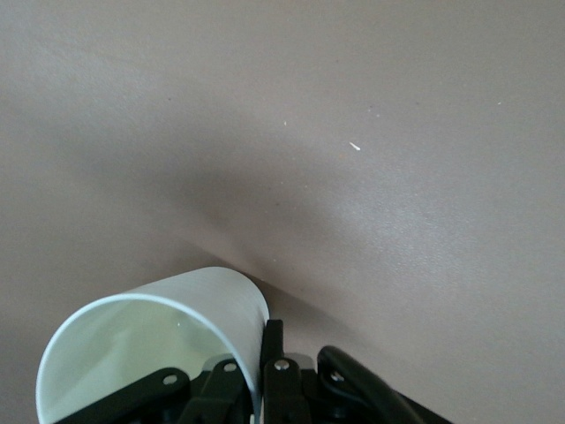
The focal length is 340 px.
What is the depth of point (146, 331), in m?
0.176
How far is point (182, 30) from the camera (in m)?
0.182
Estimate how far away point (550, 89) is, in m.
0.173
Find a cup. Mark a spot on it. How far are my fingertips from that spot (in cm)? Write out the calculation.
Where the fingertips would meet: at (262, 337), depth ≈ 16.4 cm
Cup: at (208, 324), depth ≈ 11.7 cm
Ahead = object depth - fingertip depth = 11.7 - 16.4 = -4.7 cm
Right of the fingertips ≈ -1.5 cm
Down from the fingertips ≈ -2.2 cm
Distance = sqrt(ahead^2 + right^2 + down^2) = sqrt((-4.7)^2 + (-1.5)^2 + (-2.2)^2) = 5.4 cm
